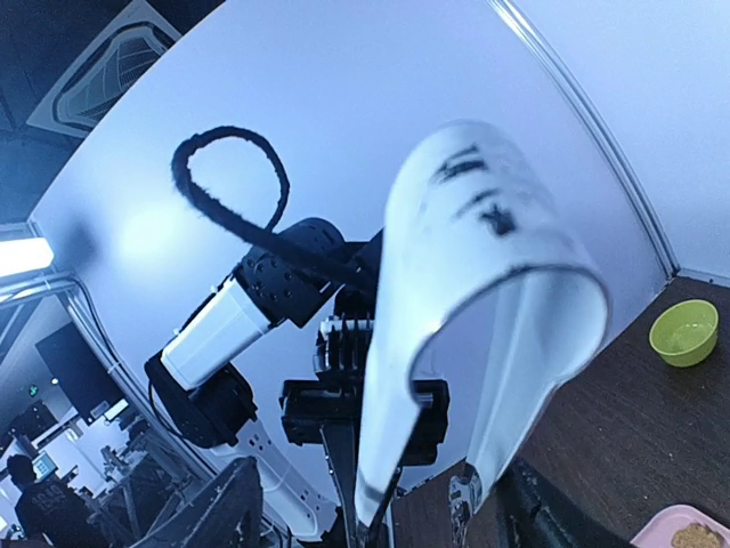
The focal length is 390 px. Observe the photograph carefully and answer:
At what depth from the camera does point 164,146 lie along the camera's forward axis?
0.598 meters

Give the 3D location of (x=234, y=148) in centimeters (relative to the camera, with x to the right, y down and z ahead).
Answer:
(-22.9, -20.6, 60.2)

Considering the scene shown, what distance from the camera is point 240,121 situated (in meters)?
0.596

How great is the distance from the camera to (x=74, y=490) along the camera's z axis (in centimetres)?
196.0

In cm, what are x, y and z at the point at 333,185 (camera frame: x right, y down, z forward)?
(-6.0, -13.9, 61.5)

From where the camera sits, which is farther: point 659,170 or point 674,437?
point 659,170

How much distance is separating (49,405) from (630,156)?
4.352m

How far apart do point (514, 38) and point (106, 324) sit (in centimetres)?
95.2

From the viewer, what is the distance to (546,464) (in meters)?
0.482

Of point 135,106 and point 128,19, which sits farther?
point 128,19

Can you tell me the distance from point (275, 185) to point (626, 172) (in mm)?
636

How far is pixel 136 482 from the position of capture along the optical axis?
2.642 meters

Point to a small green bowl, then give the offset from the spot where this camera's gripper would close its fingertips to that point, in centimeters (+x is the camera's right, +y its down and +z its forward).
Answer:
(686, 330), offset (48.3, 3.6, 36.0)

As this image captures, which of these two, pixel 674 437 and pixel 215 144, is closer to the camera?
pixel 674 437

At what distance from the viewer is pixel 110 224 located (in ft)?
2.021

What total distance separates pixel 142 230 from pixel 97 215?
115 millimetres

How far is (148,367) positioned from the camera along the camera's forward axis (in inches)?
14.78

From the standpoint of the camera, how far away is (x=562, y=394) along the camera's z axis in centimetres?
58.9
